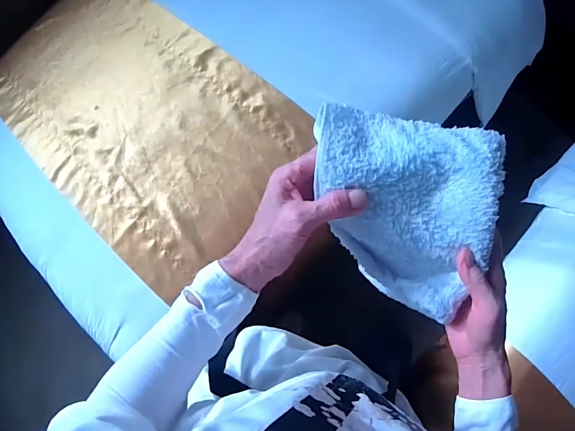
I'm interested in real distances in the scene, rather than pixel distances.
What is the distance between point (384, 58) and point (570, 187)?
632 mm

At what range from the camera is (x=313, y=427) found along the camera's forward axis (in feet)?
0.75

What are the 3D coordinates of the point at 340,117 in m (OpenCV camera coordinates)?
(0.043, -0.084, 0.347)

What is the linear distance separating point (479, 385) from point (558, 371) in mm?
634

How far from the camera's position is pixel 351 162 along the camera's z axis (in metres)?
0.33

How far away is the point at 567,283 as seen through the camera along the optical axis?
2.749ft

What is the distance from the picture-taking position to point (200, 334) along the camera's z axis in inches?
13.50

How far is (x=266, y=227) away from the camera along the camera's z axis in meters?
0.33

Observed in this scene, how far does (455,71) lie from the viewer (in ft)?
3.06

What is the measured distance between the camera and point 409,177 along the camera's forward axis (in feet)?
1.08

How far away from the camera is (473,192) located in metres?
0.32

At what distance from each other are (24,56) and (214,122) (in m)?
0.66

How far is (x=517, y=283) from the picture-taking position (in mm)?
897

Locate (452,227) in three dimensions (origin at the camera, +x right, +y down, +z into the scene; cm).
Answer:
(13.9, 0.8, 33.4)

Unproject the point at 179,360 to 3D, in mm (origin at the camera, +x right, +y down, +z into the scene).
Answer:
(-96, 119, 334)
